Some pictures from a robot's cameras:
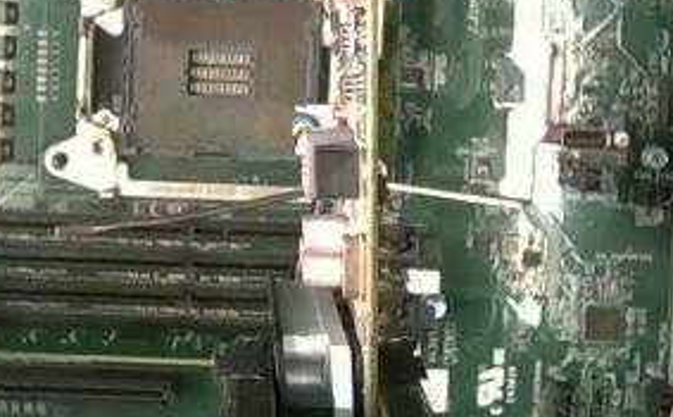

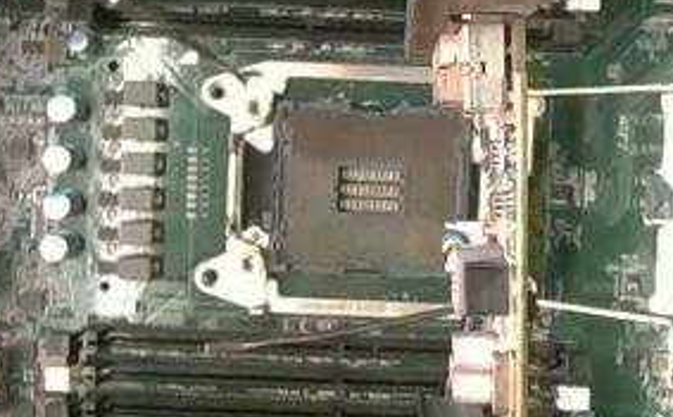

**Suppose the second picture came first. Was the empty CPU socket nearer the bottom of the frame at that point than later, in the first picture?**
Yes.

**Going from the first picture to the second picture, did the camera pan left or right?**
Left.

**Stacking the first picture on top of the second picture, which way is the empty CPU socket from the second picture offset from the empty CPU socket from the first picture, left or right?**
Right.

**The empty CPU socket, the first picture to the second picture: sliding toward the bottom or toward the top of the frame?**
Toward the bottom.

